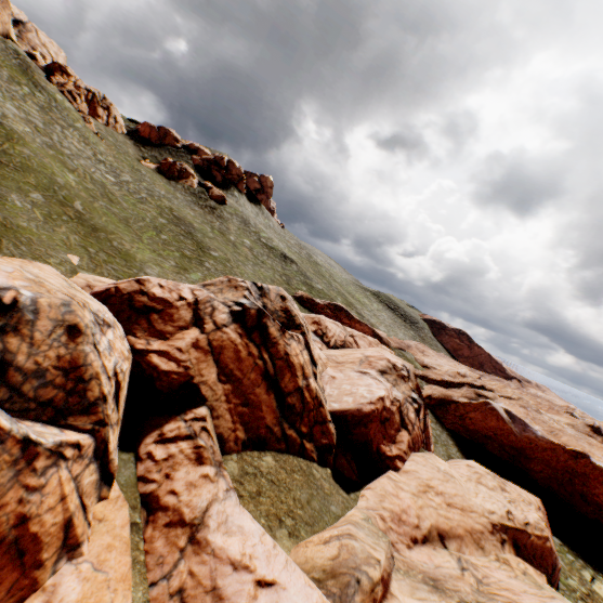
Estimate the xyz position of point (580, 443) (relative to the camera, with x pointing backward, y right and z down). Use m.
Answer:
(-43.06, 35.73, 18.14)

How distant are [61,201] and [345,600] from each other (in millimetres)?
32610

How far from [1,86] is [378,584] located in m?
53.6

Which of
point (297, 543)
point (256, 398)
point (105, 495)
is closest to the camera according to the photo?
point (105, 495)

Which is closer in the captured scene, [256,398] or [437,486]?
[256,398]

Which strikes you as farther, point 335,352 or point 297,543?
point 335,352

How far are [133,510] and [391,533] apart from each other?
46.3 feet

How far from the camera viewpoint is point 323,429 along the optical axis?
75.5 feet

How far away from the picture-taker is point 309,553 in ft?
49.7

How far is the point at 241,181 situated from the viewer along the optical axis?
7087 cm

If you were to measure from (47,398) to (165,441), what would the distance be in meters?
6.07

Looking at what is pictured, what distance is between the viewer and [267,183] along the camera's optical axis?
79280 mm

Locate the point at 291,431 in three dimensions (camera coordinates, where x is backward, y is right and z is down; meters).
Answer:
(-21.43, -0.56, 8.03)

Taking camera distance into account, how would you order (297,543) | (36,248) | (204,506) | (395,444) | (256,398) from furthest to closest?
(395,444) > (36,248) > (256,398) > (297,543) > (204,506)

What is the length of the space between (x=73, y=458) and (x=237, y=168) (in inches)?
2625

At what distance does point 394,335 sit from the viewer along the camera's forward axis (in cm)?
6431

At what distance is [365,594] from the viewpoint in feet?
43.7

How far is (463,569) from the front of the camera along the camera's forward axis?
18.6 metres

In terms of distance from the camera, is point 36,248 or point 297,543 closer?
point 297,543

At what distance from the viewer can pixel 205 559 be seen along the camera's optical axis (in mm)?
12509

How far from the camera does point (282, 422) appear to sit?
2114 cm

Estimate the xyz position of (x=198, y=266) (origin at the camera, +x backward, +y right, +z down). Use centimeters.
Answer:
(-3689, -1077, -363)

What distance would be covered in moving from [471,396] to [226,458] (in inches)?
1415
